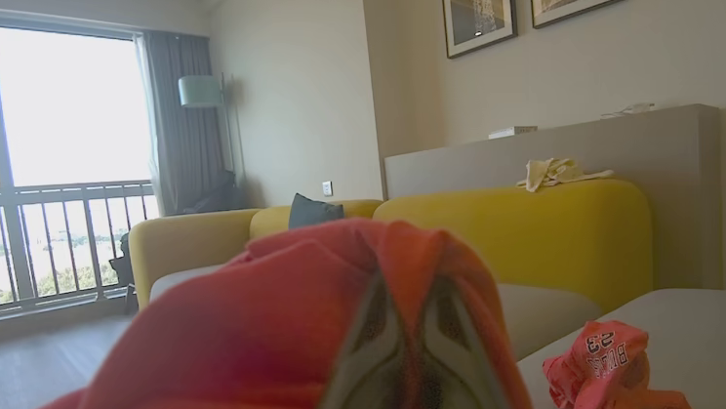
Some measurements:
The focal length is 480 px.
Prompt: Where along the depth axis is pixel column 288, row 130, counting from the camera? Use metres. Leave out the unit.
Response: 2.93

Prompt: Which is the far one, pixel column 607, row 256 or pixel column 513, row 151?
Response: pixel column 513, row 151

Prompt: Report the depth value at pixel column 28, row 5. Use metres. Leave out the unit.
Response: 2.93

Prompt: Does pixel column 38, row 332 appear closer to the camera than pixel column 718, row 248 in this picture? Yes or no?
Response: no

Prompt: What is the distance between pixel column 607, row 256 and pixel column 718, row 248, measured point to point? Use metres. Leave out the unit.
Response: 0.46

